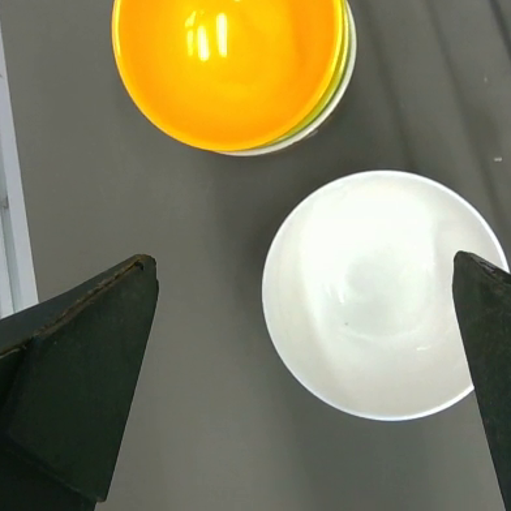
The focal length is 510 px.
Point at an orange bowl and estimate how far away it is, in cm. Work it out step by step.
Position in the image: (230, 8)
Endpoints: (112, 26), (342, 26)
Span in pixels = 342 - 112 = 230 px
Real span ≈ 10.9 cm
Depth = focal length * real span / span in pixels = 510 * 10.9 / 230 = 24.2 cm
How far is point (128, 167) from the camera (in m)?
0.346
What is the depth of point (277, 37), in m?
0.258
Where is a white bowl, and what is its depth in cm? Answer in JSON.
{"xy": [360, 262], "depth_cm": 30.3}
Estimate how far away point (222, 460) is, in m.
0.313
